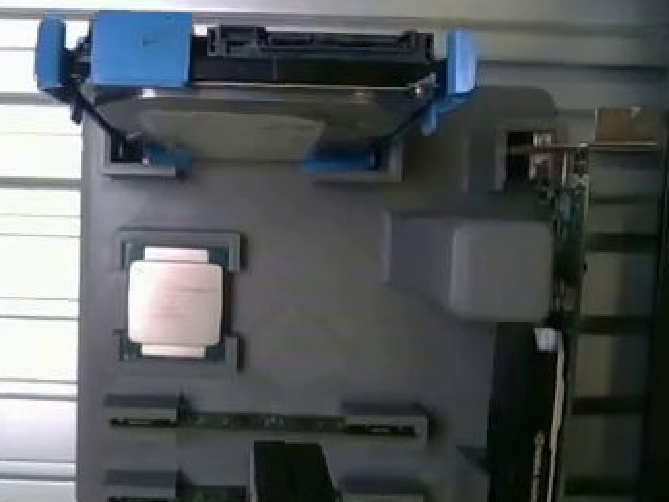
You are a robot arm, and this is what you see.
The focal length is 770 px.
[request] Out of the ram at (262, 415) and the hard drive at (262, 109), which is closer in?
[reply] Comparing how far the ram at (262, 415) and the hard drive at (262, 109) are from the camera, the nearer is the hard drive.
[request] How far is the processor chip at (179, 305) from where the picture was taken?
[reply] From the look of it, the processor chip at (179, 305) is 33.6cm from the camera.
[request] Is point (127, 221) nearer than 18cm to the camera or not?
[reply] no
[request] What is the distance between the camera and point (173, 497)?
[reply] The camera is separated from point (173, 497) by 33.2cm.
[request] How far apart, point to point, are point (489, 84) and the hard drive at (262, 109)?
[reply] Point (489, 84) and the hard drive at (262, 109) sit about 17.8cm from each other.
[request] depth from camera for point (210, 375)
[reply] In this image, the depth of point (210, 375) is roughly 34.6cm.
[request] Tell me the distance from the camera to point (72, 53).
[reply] The distance from the camera to point (72, 53) is 20.1cm.
